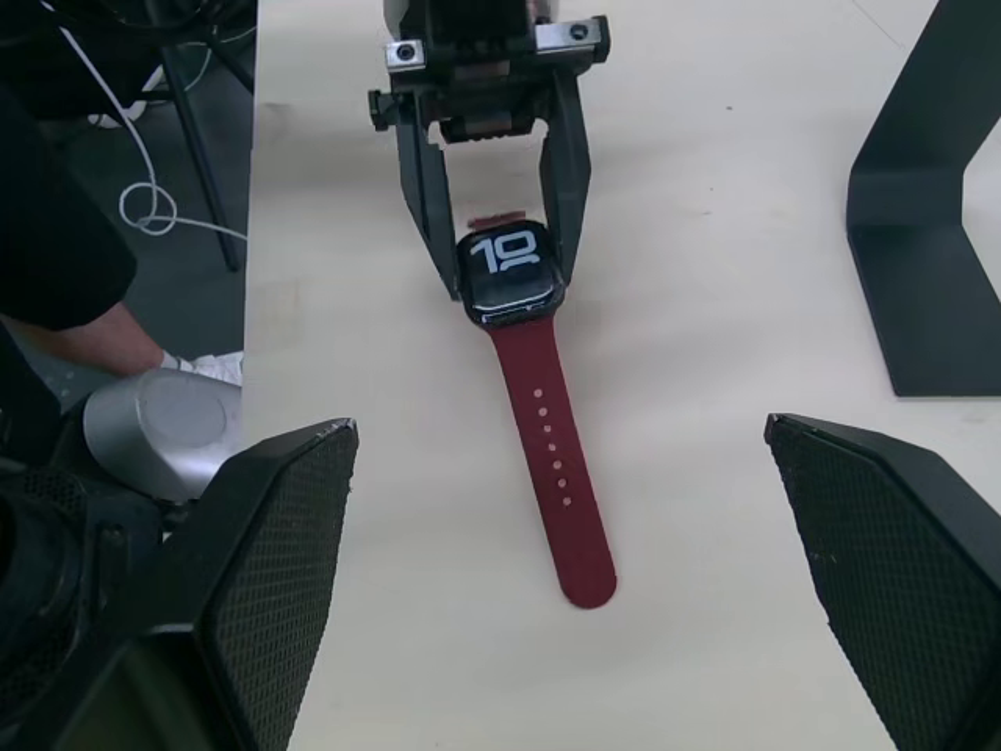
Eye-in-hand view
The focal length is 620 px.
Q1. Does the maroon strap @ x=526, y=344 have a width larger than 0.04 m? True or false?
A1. false

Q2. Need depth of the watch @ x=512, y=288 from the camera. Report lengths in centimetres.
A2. 19.8 cm

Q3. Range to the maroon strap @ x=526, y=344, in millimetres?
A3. 204 mm

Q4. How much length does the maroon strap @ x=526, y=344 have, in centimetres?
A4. 9.6 cm

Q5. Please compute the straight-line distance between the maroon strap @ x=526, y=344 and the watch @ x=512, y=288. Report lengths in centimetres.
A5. 1.9 cm

